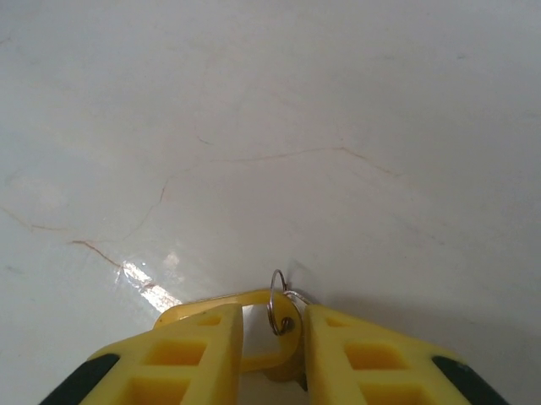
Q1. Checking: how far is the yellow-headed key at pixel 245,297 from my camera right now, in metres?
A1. It's roughly 0.102 metres from the lens.

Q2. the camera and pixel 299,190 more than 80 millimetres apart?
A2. Yes.

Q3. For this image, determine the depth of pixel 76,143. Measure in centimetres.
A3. About 13.1 centimetres from the camera.

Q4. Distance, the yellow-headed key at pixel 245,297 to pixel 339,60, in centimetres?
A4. They're about 8.5 centimetres apart.

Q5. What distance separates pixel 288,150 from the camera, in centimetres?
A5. It's 11.1 centimetres away.

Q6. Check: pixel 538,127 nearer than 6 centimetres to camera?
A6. No.

